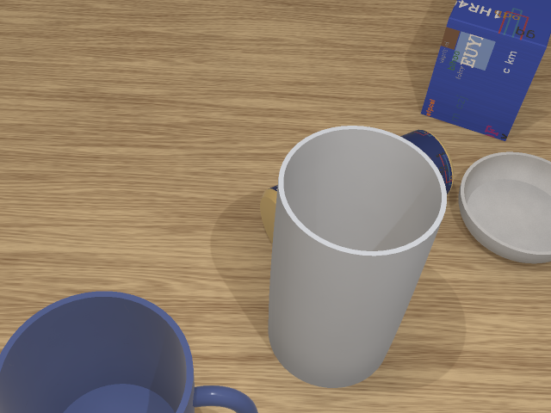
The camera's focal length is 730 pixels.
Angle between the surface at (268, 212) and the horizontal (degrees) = 90
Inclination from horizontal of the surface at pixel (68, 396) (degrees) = 81
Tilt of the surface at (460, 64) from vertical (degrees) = 0
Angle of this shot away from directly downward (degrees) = 39
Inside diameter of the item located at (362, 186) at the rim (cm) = 8
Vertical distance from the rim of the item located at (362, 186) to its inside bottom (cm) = 14
